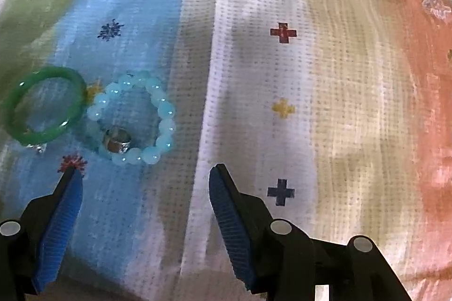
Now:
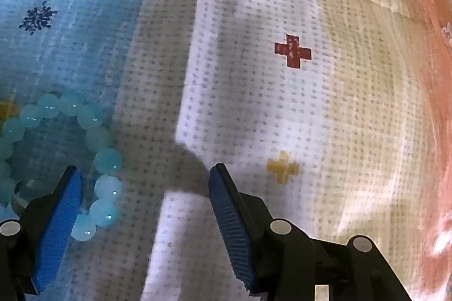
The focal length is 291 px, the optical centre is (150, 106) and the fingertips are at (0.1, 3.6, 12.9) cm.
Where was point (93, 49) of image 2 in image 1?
[152, 46]
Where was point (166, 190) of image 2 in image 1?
[203, 124]
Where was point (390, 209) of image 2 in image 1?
[379, 142]
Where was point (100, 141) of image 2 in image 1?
[161, 100]
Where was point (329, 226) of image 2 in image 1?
[324, 149]
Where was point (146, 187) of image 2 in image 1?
[191, 124]
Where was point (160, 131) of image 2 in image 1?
[198, 89]
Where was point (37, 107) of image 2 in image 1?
[117, 84]
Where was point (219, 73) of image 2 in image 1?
[234, 51]
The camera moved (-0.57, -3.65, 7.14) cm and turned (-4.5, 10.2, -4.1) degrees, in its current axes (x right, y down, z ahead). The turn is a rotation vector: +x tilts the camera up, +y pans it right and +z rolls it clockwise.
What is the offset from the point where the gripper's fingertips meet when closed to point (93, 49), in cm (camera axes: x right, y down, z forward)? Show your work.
Same point in image 1: (152, 46)
Lens distortion: small
Corrected for the turn = (152, 46) rotated by (4.5, -10.2, 4.1) degrees = (105, 19)
Parallax in y = 19 − 49 = -30 px
Pixels from centre = 19 − 106 = -87 px
Depth = (focal length × move down − pixels from centre × move ahead) ÷ parallax = (291 × (-3.65) − (-87) × 7.14) ÷ (-30) = (-1062.15 − (-621.18)) ÷ (-30) = -440.97 ÷ (-30) = 14.7 cm
Right of the camera = (x − centre x) × depth ÷ focal length = (93 − 150) × 14.7 ÷ 291 = -2.9 cm
Down from the camera = (y − centre y) × depth ÷ focal length = (49 − 106) × 14.7 ÷ 291 = -2.9 cm
From the fingertips = (right, down, depth) − fingertips = (-2.9, -2.9, 14.7) − (0.1, 3.6, 12.9) = (-3.0, -6.5, 1.8) cm
Between the fingers? no
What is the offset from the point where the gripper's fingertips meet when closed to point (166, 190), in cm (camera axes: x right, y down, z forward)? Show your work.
Same point in image 1: (203, 124)
Lens distortion: small
Corrected for the turn = (203, 124) rotated by (4.5, -10.2, 4.1) degrees = (150, 103)
Parallax in y = 103 − 190 = -87 px
Pixels from centre = 103 − 106 = -3 px
Depth = (focal length × move down − pixels from centre × move ahead) ÷ parallax = (291 × (-3.65) − (-3) × 7.14) ÷ (-87) = (-1062.15 − (-21.42)) ÷ (-87) = -1040.73 ÷ (-87) = 12.0 cm
Right of the camera = (x − centre x) × depth ÷ focal length = (166 − 150) × 12.0 ÷ 291 = 0.7 cm
Down from the camera = (y − centre y) × depth ÷ focal length = (190 − 106) × 12.0 ÷ 291 = 3.5 cm
From the fingertips = (right, down, depth) − fingertips = (0.7, 3.5, 12.0) − (0.1, 3.6, 12.9) = (0.6, -0.1, -0.9) cm
Between the fingers? yes
